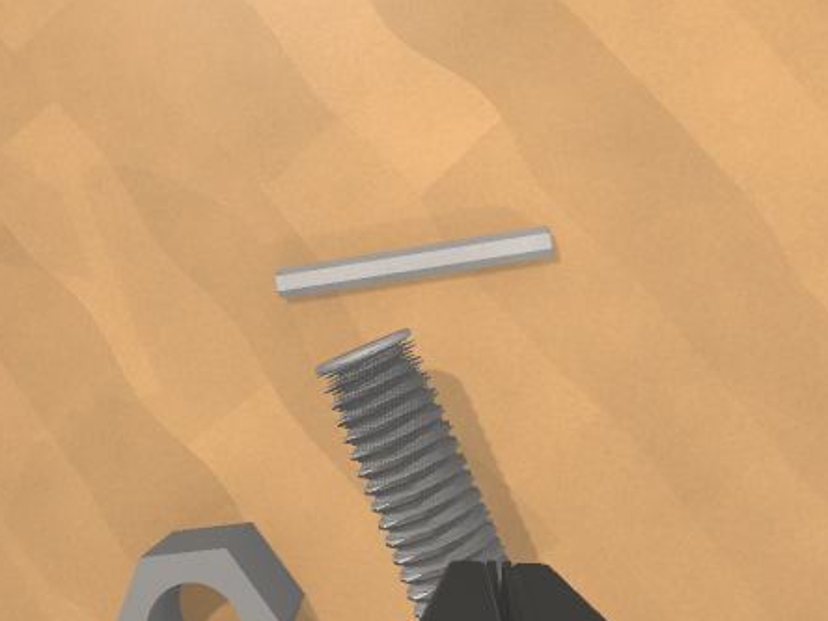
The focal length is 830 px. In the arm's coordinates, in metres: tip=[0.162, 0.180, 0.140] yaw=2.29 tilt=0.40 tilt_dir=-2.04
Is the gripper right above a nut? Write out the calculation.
Nut: pixel (217, 565)
Going straight down, the gripper lands at: (501, 500)
Error right in the image ≈ -0.043 m
Error up in the image ≈ -0.010 m
Image right, in the arm's axes = (cos(yaw), sin(yaw)) = (cos(2.29), sin(2.29)) = (-0.659, 0.752)
Image up, in the arm's axes = (-sin(yaw), cos(yaw)) = (-0.752, -0.659)
Move = error right × image right + error up × image up = -0.043 × (-0.659, 0.752) + (-0.010) × (-0.752, -0.659) = (0.036, -0.026) m
Target = tip + move = (0.162, 0.180) + (0.036, -0.026) = (0.198, 0.154) m
Length of the move = √(0.036² + (-0.026)²) = 0.044 m
Lined up (within 0.02 m)? 0.044 ≥ 0.02, so no
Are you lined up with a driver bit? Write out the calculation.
Driver bit: pixel (414, 262)
Going straight down, the gripper lands at: (501, 500)
Error right in the image ≈ -0.014 m
Error up in the image ≈ 0.039 m
Image right, in the arm's axes = (cos(yaw), sin(yaw)) = (cos(2.29), sin(2.29)) = (-0.659, 0.752)
Image up, in the arm's axes = (-sin(yaw), cos(yaw)) = (-0.752, -0.659)
Move = error right × image right + error up × image up = -0.014 × (-0.659, 0.752) + 0.039 × (-0.752, -0.659) = (-0.020, -0.036) m
Target = tip + move = (0.162, 0.180) + (-0.020, -0.036) = (0.142, 0.144) m
Length of the move = √((-0.020)² + (-0.036)²) = 0.041 m
Lined up (within 0.02 m)? 0.041 ≥ 0.02, so no
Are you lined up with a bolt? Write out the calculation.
Bolt: pixel (411, 465)
Going straight down, the gripper lands at: (501, 500)
Error right in the image ≈ -0.012 m
Error up in the image ≈ 0.011 m
Image right, in the arm's axes = (cos(yaw), sin(yaw)) = (cos(2.29), sin(2.29)) = (-0.659, 0.752)
Image up, in the arm's axes = (-sin(yaw), cos(yaw)) = (-0.752, -0.659)
Move = error right × image right + error up × image up = -0.012 × (-0.659, 0.752) + 0.011 × (-0.752, -0.659) = (0.000, -0.016) m
Target = tip + move = (0.162, 0.180) + (0.000, -0.016) = (0.162, 0.164) m
Length of the move = √(0.000² + (-0.016)²) = 0.016 m
Lined up (within 0.02 m)? 0.016 < 0.02, so yes
